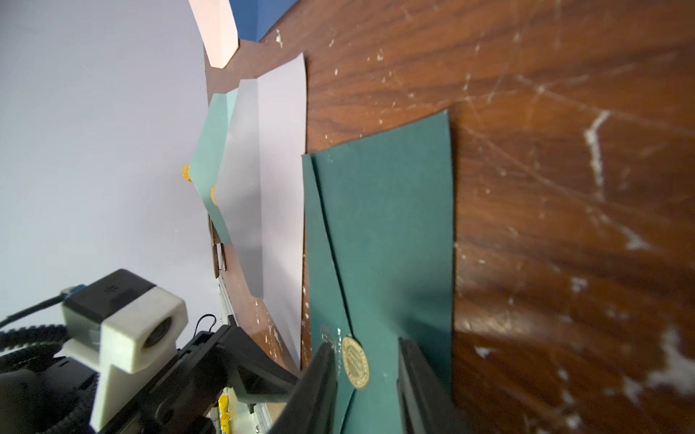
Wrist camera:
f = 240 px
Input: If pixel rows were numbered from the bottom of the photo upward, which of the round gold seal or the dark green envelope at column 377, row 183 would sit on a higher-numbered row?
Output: The dark green envelope
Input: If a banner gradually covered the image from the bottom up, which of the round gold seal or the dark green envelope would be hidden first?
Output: The round gold seal
